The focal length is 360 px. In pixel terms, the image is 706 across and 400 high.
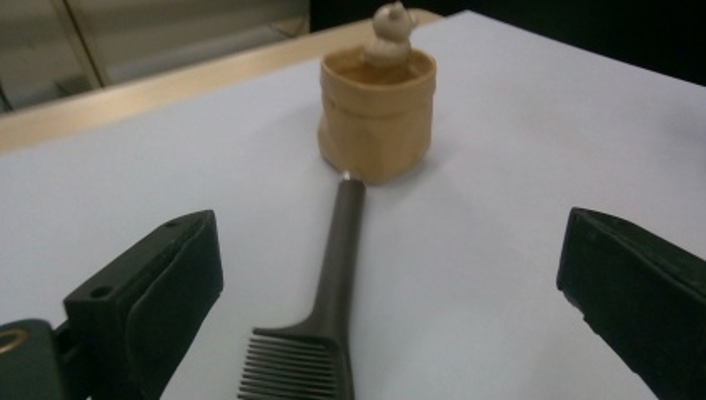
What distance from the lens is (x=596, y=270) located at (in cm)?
7.9

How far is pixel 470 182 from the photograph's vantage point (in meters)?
0.27

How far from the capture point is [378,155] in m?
0.24

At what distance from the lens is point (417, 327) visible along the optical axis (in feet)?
0.61

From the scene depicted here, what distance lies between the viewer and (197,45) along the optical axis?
1419 mm

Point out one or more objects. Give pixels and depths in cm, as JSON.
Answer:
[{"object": "comb", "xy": [322, 322], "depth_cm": 17.0}]

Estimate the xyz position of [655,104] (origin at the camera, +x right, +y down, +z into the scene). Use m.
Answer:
(0.336, -0.107, 0.399)

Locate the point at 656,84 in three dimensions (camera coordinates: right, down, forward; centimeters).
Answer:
(37.1, -14.2, 43.8)

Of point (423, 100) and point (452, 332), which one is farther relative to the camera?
point (423, 100)

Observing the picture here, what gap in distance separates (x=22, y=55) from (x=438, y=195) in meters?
1.35

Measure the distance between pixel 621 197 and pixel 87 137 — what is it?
41.3 cm

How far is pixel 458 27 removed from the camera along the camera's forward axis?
0.53 m

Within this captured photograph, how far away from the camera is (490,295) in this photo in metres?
0.20

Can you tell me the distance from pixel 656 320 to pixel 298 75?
361 millimetres

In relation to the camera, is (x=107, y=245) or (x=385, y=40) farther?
(x=385, y=40)

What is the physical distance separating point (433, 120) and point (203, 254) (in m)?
0.29

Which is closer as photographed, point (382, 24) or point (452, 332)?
point (452, 332)

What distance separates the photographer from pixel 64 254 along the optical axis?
199 millimetres
